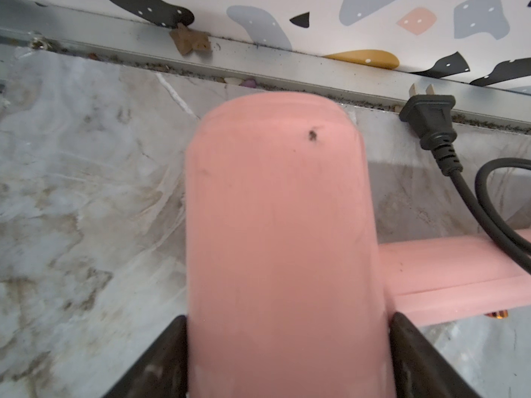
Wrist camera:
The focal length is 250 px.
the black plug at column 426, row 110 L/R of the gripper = right
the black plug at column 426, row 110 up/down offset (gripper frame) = 5.7 cm up
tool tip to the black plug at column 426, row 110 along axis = 9.1 cm
